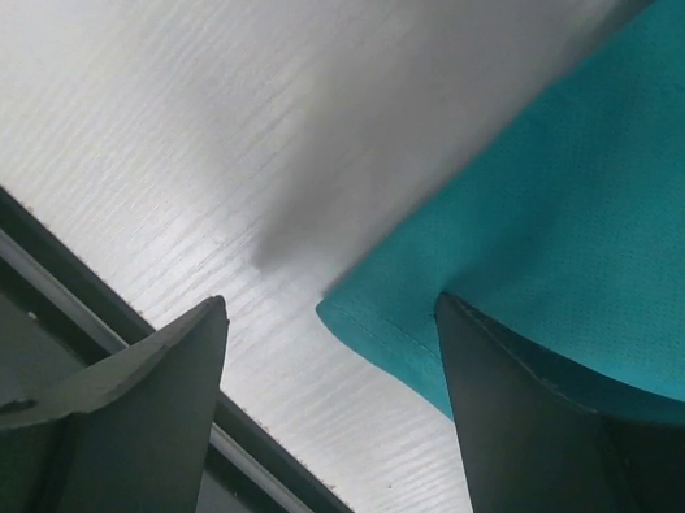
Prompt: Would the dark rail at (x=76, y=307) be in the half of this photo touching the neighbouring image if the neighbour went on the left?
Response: yes

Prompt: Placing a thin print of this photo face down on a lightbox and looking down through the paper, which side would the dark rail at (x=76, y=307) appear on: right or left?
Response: right

